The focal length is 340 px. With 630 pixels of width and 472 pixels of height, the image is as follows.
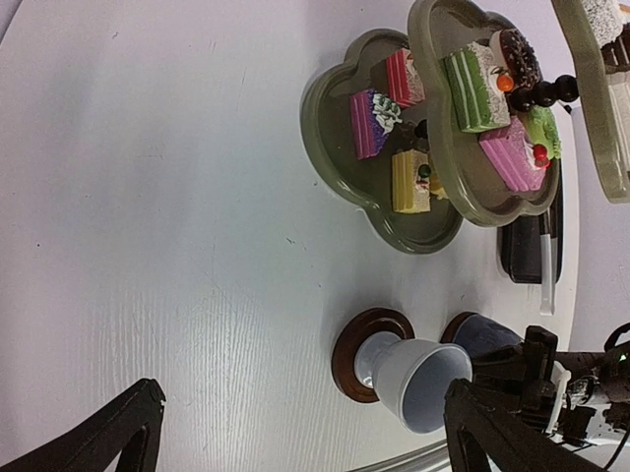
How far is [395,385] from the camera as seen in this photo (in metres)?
0.255

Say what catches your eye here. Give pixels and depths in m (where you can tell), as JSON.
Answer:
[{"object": "white cup", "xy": [418, 379]}, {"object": "stand", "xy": [330, 147], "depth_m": 0.329}]

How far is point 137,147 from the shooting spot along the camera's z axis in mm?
254

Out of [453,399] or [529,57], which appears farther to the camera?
[529,57]

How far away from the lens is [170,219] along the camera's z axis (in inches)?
10.48

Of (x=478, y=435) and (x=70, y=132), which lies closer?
(x=478, y=435)

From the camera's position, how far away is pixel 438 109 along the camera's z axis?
0.713ft

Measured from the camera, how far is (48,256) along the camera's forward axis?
21.8cm

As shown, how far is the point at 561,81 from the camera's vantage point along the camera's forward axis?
195 mm

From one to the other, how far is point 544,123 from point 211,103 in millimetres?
316

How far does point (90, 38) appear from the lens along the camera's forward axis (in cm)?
23.1

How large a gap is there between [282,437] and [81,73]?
40.0cm

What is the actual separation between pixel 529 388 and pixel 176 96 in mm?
402

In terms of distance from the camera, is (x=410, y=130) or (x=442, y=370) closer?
(x=442, y=370)

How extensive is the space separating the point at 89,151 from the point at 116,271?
103mm

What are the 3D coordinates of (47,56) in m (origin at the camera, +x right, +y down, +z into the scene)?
(-0.233, -0.158, 0.213)

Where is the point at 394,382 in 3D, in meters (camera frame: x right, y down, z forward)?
(0.076, 0.129, 0.259)

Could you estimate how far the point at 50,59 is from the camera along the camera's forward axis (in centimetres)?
21.5
